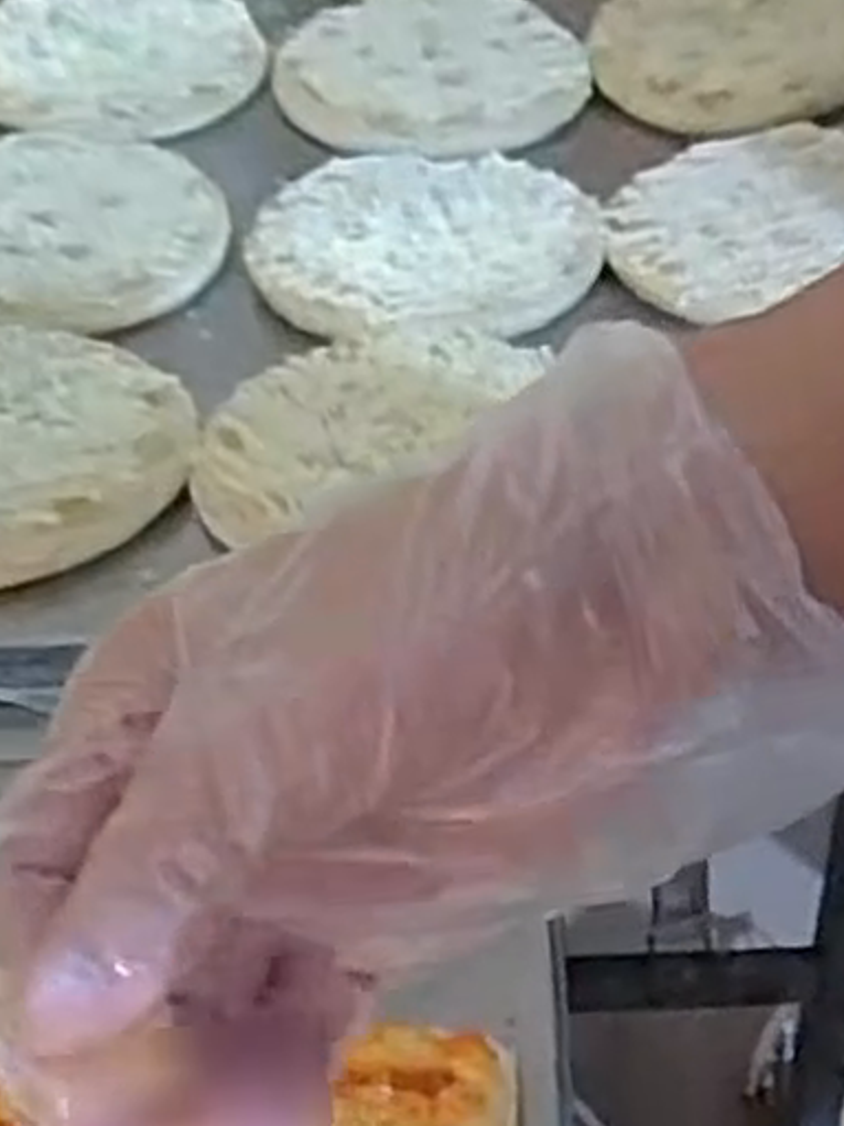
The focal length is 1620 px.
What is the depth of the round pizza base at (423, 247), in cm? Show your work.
Edge pixels: (242, 247), (604, 247)
True size ≈ 20.7 cm
Size in pixels = 604 − 242 = 362 px
Depth = focal length × true size / size in pixels = 1620 × 20.7 / 362 = 92.6 cm
